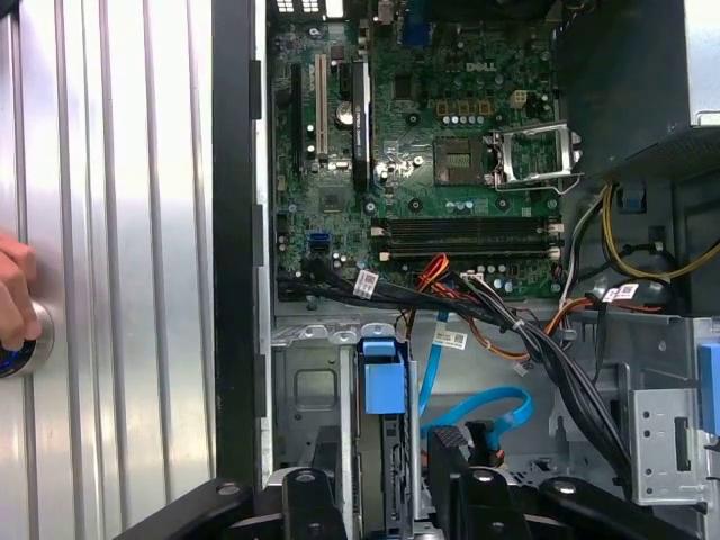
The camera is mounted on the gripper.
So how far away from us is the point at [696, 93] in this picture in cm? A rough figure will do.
25cm
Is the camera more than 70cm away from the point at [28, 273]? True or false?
false
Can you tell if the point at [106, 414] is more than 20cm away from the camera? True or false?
true
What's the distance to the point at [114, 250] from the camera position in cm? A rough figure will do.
40cm
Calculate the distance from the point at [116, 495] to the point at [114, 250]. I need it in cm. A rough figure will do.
22cm
